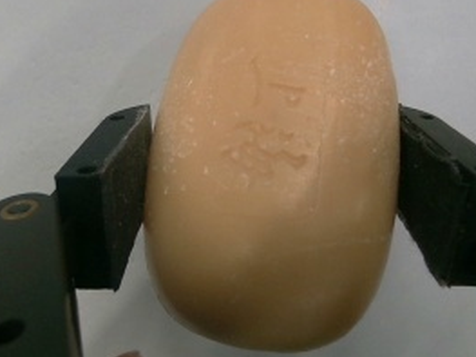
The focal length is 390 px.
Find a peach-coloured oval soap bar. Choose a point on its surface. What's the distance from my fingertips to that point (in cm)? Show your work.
Where the fingertips would meet: pixel (260, 126), depth ≈ 10.8 cm
Peach-coloured oval soap bar: pixel (276, 164), depth ≈ 7.3 cm
Forward = object depth - fingertip depth = 7.3 - 10.8 = -3.5 cm
Right of the fingertips ≈ 0.1 cm
Down from the fingertips ≈ 0.8 cm
Straight-line distance = √(forward² + right² + down²) = √((-3.5)² + 0.1² + 0.8²) = 3.6 cm
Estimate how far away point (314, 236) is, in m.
0.072
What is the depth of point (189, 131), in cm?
7.9
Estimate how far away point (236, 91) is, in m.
0.078
